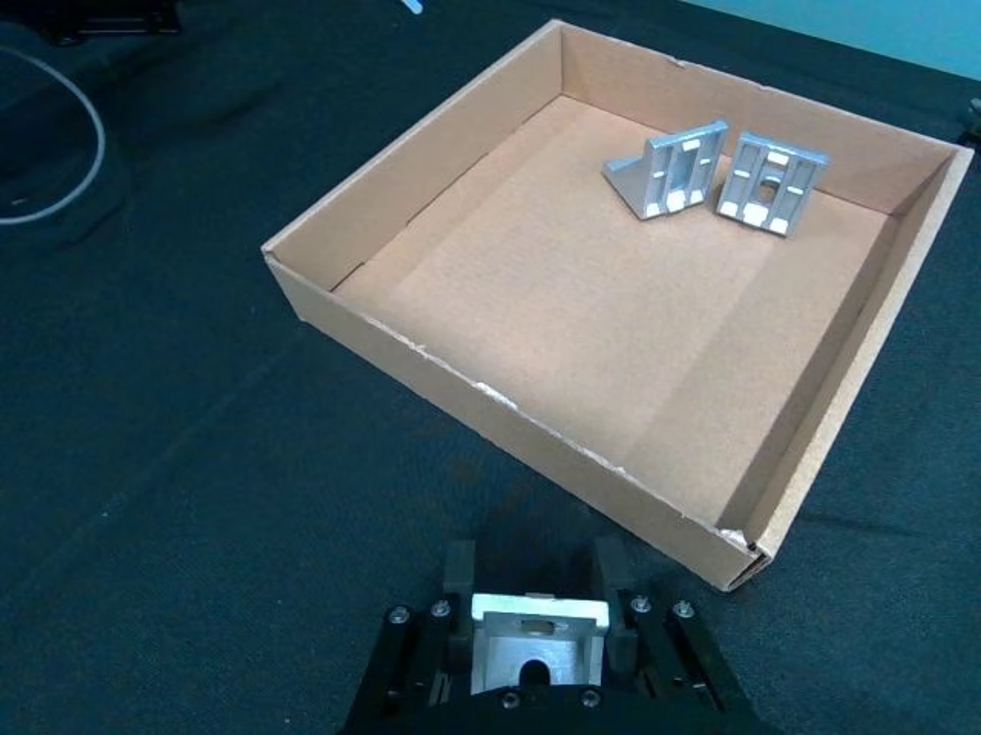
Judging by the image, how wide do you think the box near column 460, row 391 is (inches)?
7.9 inches
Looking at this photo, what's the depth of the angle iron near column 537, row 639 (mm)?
158 millimeters
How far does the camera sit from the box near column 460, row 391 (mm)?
204 millimeters
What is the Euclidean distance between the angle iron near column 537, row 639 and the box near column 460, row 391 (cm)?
8.1 centimeters
